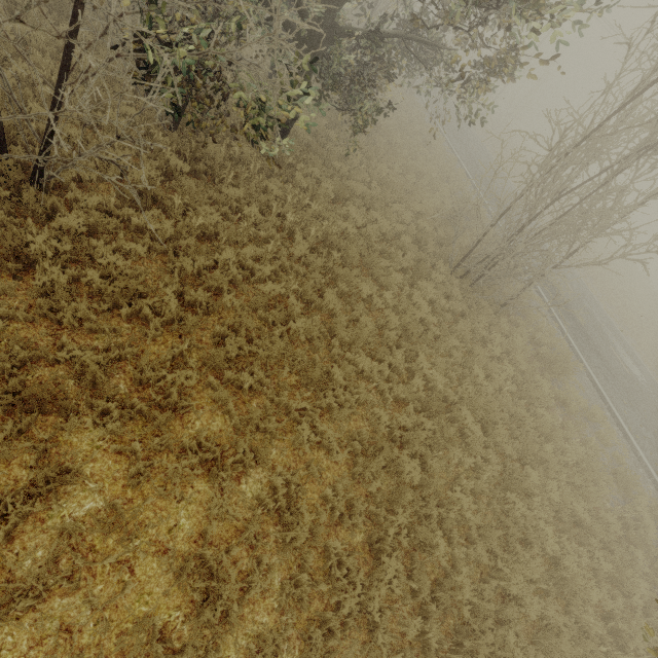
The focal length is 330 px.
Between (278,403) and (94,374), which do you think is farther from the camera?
(278,403)

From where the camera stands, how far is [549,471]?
840 centimetres

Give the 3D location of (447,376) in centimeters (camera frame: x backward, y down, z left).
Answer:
(-896, 130, -323)

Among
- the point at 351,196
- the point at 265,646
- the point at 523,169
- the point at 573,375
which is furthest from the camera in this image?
the point at 523,169

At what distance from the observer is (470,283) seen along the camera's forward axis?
12.1 m

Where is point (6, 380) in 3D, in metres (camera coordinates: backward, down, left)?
(-4.27, 0.67, 4.18)

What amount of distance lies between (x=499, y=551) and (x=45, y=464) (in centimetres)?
755

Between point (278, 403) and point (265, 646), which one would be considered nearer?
point (265, 646)

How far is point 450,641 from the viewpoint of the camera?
498cm

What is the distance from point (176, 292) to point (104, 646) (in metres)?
4.95

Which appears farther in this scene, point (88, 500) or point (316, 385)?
point (316, 385)

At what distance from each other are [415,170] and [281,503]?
16.0 metres

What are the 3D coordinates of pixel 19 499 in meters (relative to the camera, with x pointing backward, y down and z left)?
(-3.59, 1.86, 3.38)

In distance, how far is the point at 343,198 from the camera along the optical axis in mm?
11688

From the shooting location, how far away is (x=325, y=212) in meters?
9.99

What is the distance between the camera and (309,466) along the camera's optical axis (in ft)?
18.6

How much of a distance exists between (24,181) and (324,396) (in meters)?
6.67

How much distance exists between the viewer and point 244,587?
14.5ft

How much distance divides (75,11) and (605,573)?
46.2ft

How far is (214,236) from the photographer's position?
7691mm

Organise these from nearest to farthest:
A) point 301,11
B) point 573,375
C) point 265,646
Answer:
point 265,646 → point 301,11 → point 573,375

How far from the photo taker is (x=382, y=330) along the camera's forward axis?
8883mm
